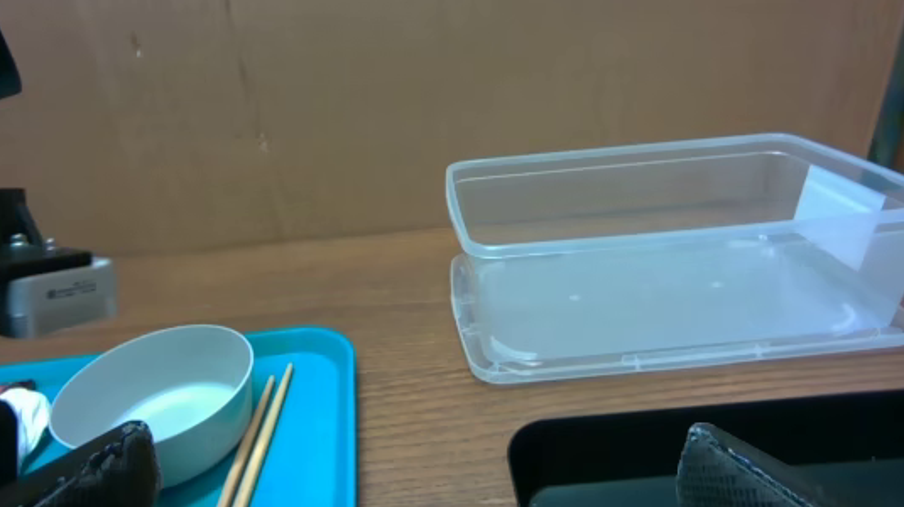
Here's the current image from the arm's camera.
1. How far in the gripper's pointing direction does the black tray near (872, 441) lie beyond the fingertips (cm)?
Roughly 15.6 cm.
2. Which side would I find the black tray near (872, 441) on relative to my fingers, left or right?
Right.
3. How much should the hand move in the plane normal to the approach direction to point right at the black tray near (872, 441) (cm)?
24.8 cm to the right, 14.6 cm down.
